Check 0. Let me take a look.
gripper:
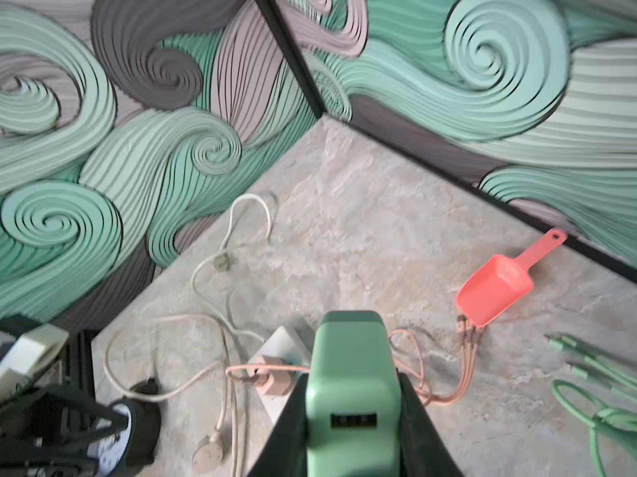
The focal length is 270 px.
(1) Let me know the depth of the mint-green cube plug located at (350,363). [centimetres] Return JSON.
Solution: {"answer_cm": 7.7}
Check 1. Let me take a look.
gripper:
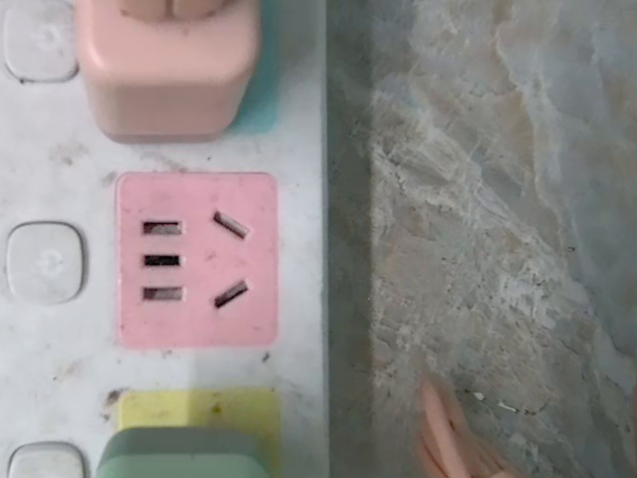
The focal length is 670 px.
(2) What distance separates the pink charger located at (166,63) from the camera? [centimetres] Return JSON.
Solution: {"answer_cm": 8.8}
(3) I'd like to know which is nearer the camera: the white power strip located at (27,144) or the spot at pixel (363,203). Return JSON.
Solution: {"answer": "white power strip located at (27,144)"}
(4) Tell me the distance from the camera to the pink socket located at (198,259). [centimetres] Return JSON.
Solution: {"answer_cm": 13.7}
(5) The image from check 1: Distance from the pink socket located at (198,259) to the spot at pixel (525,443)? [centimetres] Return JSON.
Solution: {"answer_cm": 10.8}
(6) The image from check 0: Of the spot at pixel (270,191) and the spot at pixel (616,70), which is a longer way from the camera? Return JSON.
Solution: {"answer": "spot at pixel (270,191)"}
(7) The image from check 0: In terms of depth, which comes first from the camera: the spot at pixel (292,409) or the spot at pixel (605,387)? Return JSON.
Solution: {"answer": "spot at pixel (292,409)"}
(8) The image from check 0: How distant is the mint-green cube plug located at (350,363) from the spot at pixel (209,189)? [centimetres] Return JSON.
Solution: {"answer_cm": 66.2}
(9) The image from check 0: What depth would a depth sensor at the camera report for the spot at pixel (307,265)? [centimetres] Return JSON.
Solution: {"answer_cm": 47.9}
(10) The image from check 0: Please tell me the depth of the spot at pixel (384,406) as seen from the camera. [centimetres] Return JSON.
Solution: {"answer_cm": 7.0}
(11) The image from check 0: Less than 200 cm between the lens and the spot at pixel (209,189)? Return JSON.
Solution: {"answer": true}
